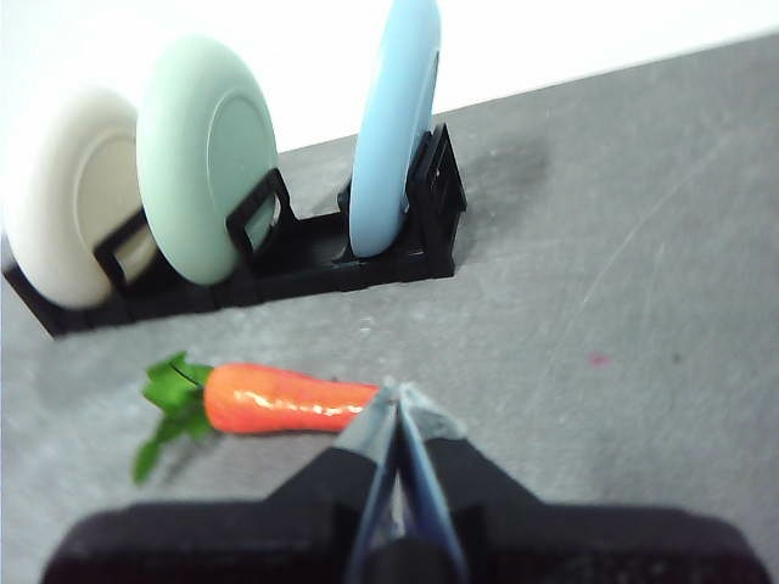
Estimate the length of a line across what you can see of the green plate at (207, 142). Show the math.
Real size ≈ 16.6 cm
Edge pixels: (167, 259), (235, 55)
Size in the image = √((235 − 167)² + (259 − 55)²) = 215 px
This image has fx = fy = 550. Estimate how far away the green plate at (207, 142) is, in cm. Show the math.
Distance = focal length × real size / size in the image = 550 × 16.6 / 215 = 42.5 cm
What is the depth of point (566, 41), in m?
0.675
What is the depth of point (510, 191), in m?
0.493
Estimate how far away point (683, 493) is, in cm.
22.2
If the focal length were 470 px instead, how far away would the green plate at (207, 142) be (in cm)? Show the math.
Distance = focal length × real size / size in the image = 470 × 16.6 / 215 = 36.3 cm
